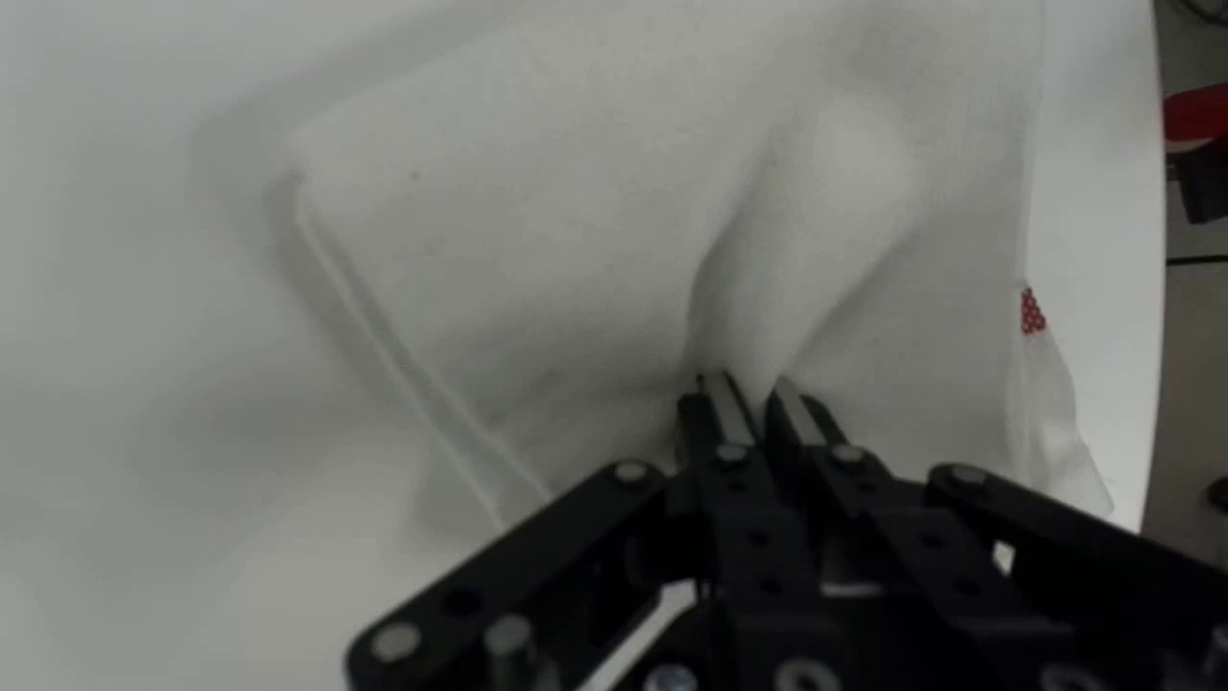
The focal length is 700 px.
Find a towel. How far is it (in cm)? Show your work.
Position in the image: (675, 188)
Opposite edges: (322, 266), (1020, 251)
Apparent size = √((1020 − 322)² + (266 − 251)²) = 698 px
Physical size ≈ 16.3 cm
Distance = focal length × physical size ÷ apparent size = 700 × 16.3 ÷ 698 = 16.3 cm
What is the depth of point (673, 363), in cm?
16.5
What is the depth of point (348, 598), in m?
0.167
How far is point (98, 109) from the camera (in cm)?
14.0
